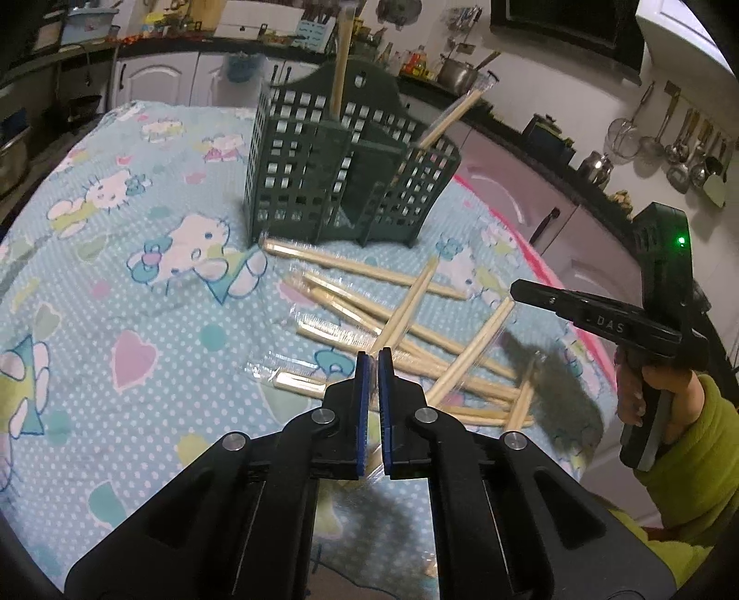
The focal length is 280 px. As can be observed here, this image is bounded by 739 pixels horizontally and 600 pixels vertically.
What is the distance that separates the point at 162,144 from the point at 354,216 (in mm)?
314

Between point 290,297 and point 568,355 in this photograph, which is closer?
point 290,297

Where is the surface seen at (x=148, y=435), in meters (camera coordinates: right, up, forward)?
(-0.108, -0.069, 0.094)

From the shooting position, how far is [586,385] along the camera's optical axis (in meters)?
0.246

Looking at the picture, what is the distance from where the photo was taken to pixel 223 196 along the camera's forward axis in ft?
0.800

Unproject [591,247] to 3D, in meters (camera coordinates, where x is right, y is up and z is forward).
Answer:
(0.447, 0.094, 0.440)

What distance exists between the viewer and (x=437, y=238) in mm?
331

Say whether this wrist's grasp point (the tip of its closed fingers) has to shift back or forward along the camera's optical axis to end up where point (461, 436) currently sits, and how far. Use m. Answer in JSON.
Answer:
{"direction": "back", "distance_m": 0.063}

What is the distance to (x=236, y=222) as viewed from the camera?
0.225 meters

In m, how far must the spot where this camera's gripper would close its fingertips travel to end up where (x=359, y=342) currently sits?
0.055

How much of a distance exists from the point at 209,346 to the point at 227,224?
4.82 inches

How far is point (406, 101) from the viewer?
0.903m

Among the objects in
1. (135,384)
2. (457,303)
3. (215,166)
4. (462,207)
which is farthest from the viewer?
(462,207)

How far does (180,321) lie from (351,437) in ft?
0.433

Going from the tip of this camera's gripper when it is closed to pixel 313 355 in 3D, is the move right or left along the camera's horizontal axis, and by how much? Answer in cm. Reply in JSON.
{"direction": "left", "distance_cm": 3.3}

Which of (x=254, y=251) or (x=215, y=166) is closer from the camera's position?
(x=254, y=251)

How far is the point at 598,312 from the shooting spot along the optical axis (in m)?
0.138

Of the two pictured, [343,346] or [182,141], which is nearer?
[343,346]

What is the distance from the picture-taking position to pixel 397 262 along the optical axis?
26.7 cm

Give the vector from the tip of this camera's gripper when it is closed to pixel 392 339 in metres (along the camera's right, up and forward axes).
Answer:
(0.016, 0.004, 0.062)

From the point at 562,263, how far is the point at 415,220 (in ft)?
1.407

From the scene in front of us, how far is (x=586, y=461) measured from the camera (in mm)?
167

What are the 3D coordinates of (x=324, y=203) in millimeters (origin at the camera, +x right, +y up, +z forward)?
(-36, 72, 218)

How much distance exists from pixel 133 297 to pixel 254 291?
88 millimetres

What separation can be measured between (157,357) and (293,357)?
82 mm

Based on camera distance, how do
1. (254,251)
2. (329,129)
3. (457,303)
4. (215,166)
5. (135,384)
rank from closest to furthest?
1. (135,384)
2. (329,129)
3. (254,251)
4. (457,303)
5. (215,166)

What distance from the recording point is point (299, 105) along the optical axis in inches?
8.01
